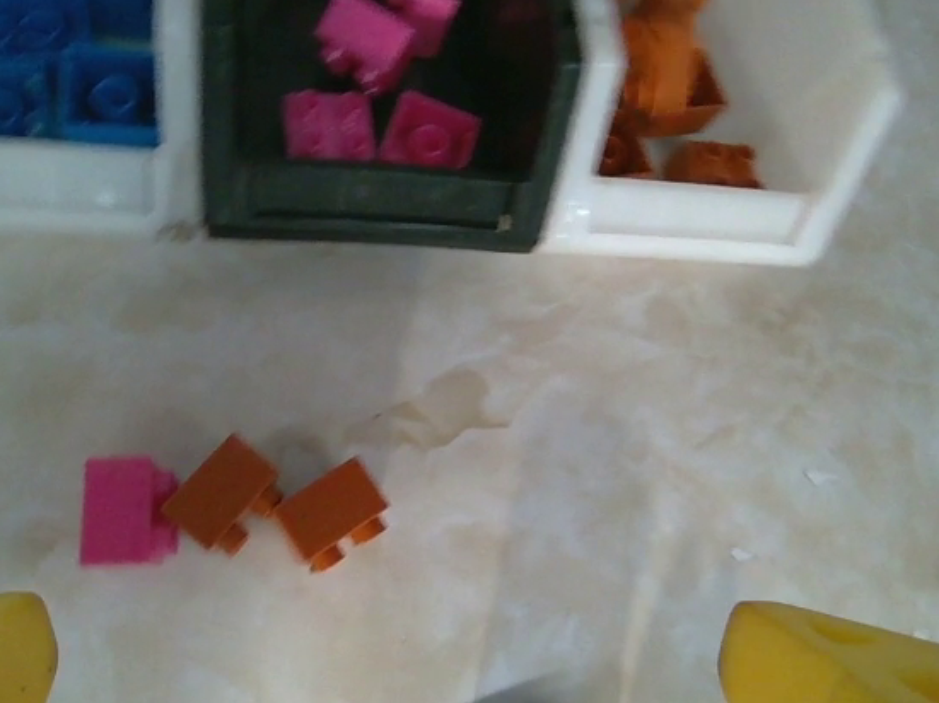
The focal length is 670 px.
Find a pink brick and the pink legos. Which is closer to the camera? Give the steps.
Pink brick: at (122, 511), depth: about 19.4 cm
Pink legos: at (361, 75), depth: about 26.0 cm
Depths: 19.4 < 26.0
Closer to the camera: pink brick
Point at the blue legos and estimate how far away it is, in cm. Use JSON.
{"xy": [19, 69], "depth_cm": 23.1}
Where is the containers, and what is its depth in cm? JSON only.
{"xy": [378, 217], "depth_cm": 23.3}
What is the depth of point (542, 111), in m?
0.226
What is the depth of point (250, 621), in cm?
22.1
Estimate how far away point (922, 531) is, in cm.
27.8
